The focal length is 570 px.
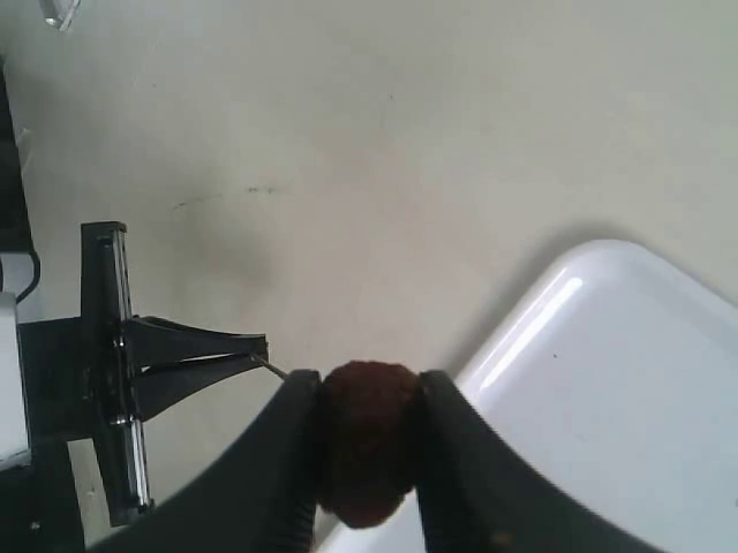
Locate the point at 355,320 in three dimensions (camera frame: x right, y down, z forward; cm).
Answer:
(-0.7, 4.2, 35.3)

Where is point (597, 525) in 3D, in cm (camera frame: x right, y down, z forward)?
(2.7, 3.2, 6.7)

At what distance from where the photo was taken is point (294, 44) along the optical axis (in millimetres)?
486

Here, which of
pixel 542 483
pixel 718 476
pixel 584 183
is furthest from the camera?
pixel 584 183

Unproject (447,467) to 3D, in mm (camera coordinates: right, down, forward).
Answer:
(12, 32, 86)

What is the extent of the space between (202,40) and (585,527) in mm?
640

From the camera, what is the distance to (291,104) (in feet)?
1.531

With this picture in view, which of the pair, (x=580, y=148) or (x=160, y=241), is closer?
(x=580, y=148)

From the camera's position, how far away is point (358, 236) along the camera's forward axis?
1.219 feet

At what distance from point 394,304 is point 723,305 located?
167 mm

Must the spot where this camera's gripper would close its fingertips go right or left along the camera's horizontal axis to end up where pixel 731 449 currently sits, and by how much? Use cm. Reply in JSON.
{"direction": "right", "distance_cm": 13.3}

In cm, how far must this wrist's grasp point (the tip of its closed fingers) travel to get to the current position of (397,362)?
20.6

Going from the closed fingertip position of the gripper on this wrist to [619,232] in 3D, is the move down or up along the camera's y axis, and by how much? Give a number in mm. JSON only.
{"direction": "up", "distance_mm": 42}

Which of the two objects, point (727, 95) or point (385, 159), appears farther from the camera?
point (385, 159)

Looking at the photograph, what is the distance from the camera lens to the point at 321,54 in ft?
1.494

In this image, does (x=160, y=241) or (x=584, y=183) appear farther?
(x=160, y=241)

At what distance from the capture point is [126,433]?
0.819 ft

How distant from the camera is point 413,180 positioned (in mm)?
351

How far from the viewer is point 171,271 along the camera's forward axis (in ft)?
1.737

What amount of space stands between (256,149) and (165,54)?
10.91 inches

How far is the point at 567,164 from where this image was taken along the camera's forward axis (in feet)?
0.931

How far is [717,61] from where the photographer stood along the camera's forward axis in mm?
249

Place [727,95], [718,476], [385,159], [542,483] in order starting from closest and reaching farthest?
[542,483], [718,476], [727,95], [385,159]

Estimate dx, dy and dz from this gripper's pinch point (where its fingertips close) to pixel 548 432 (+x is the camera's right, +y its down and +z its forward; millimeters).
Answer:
(81, 48, 135)

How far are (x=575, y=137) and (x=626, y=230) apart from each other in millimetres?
57

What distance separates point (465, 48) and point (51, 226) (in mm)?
668

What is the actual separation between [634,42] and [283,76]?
293 millimetres
